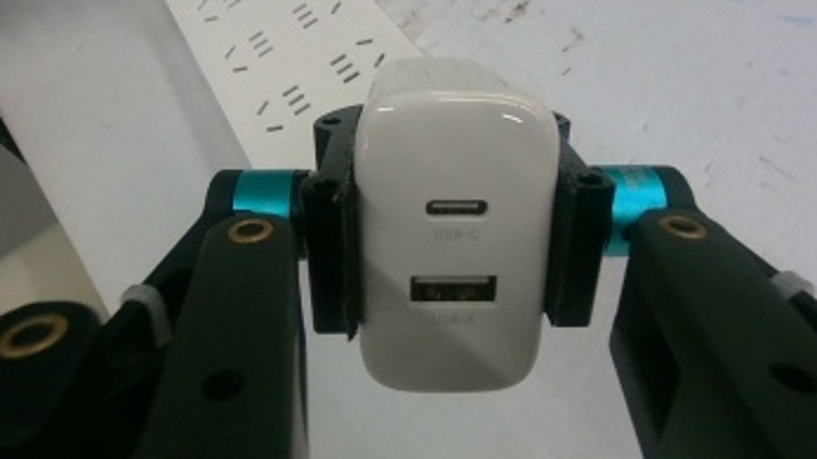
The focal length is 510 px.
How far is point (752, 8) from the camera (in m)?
0.226
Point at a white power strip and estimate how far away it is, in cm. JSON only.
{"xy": [293, 38], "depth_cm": 24.0}
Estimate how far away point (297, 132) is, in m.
0.214
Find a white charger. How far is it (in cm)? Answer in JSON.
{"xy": [455, 142], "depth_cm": 8.4}
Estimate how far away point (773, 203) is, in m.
0.187
